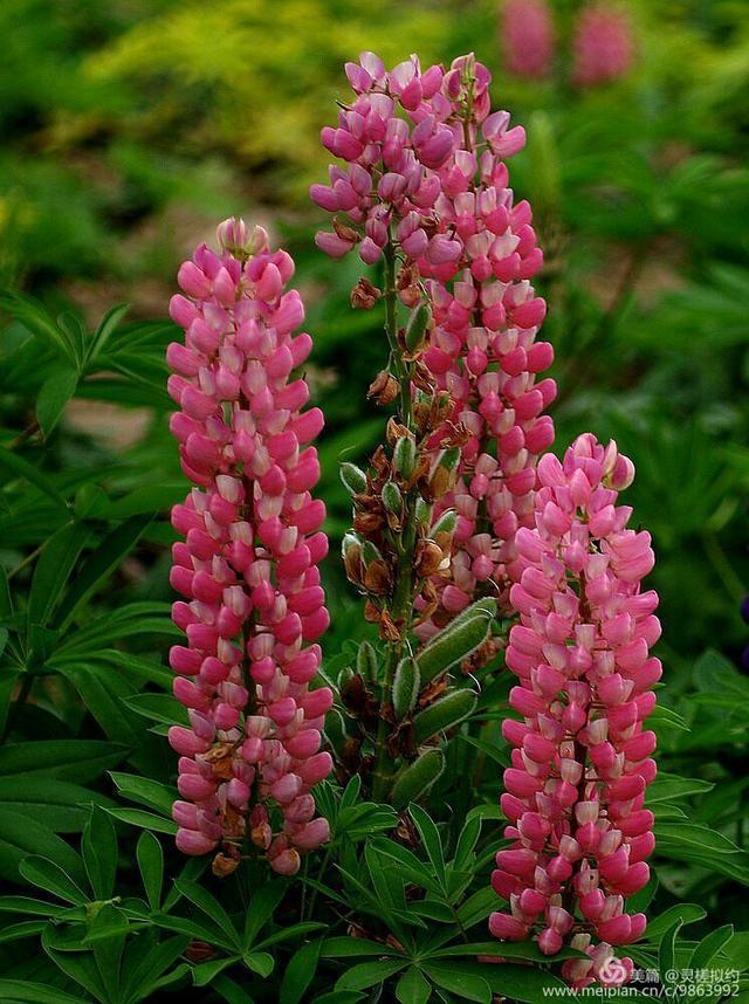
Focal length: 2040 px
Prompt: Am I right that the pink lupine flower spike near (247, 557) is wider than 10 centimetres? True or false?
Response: false

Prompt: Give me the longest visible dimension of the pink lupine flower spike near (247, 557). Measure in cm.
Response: 25.6 centimetres

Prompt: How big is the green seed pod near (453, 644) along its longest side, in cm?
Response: 4.2 centimetres

